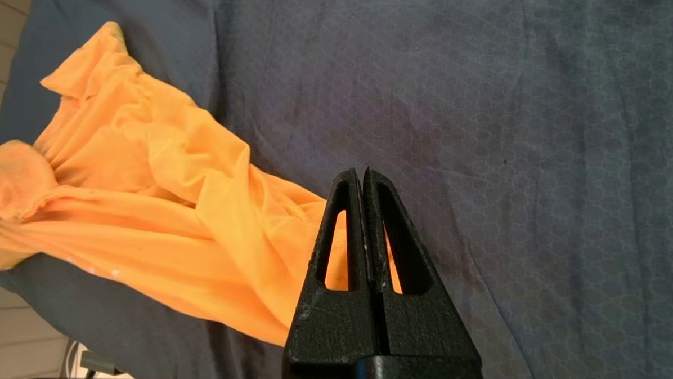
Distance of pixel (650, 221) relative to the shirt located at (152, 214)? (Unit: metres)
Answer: 0.300 m.
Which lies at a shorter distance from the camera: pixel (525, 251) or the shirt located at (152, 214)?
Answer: Pixel (525, 251).
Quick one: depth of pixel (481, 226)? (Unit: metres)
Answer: 0.196 m.
